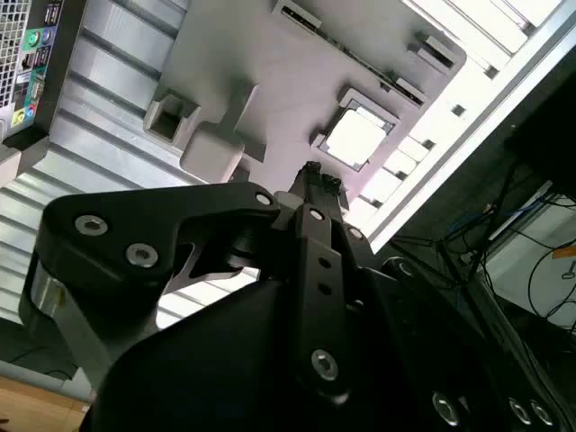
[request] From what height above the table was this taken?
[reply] The camera is at 0.327m.
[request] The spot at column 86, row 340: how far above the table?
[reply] Its height is 0.282m.
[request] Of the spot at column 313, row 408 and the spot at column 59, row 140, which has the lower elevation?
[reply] The spot at column 59, row 140 is lower.
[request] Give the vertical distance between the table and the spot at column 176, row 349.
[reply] It's 0.288m up.
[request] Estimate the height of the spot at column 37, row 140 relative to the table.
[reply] Its height is 0.034m.
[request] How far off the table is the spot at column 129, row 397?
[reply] It's 0.298m up.
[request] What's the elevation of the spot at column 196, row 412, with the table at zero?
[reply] Its height is 0.298m.
